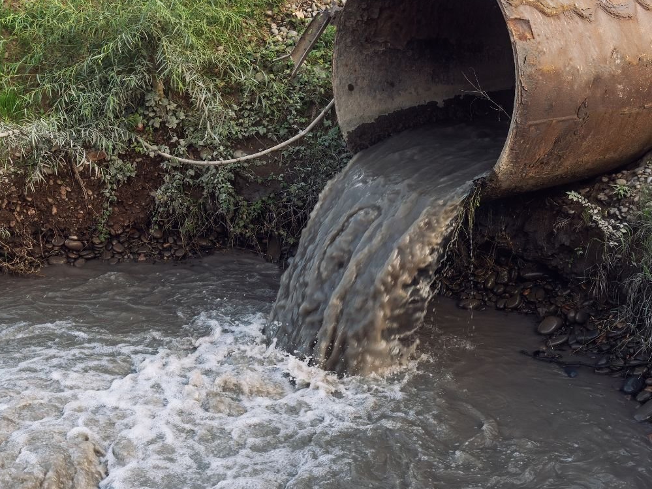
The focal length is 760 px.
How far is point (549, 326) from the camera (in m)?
5.27
